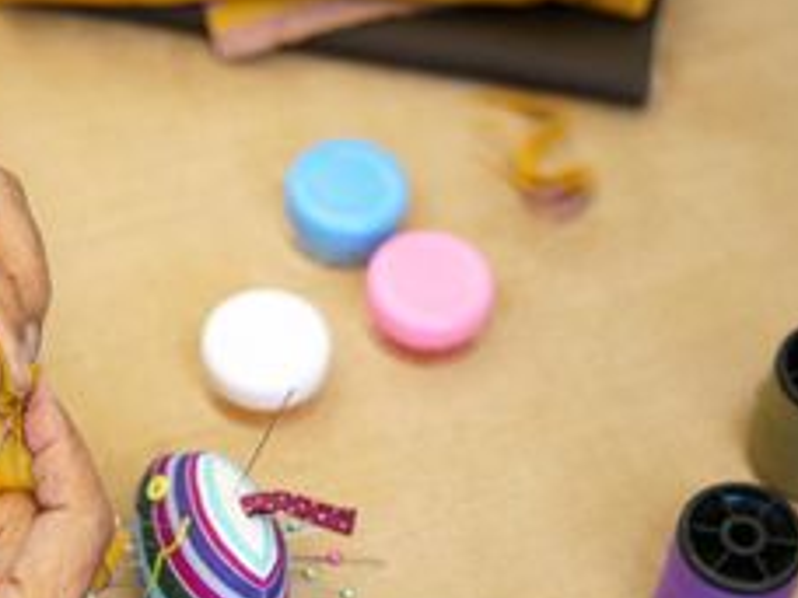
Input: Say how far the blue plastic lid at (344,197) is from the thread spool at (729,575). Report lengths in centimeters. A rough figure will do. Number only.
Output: 17
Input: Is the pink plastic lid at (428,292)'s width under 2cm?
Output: No.
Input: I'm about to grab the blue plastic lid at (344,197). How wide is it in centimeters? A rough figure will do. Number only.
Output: 3
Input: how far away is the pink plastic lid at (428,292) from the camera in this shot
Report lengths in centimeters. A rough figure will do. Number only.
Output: 76
